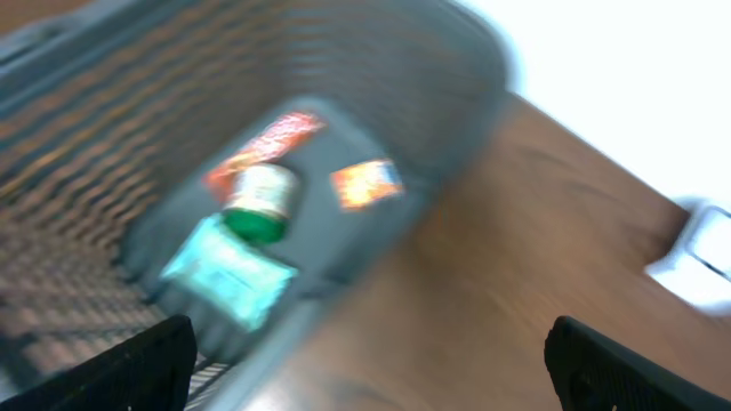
How far ahead, along the approach direction, is the teal packet seen at [229, 274] from the gripper fingers (cm)?
28.6
Report the distance the jar seen at [260, 203] lies ahead of the fingertips along the gripper's heading. Use cm.
31.8
I need the approach-axis distance from the fingertips to the small orange packet seen at [366, 183]. Use cm.
38.8
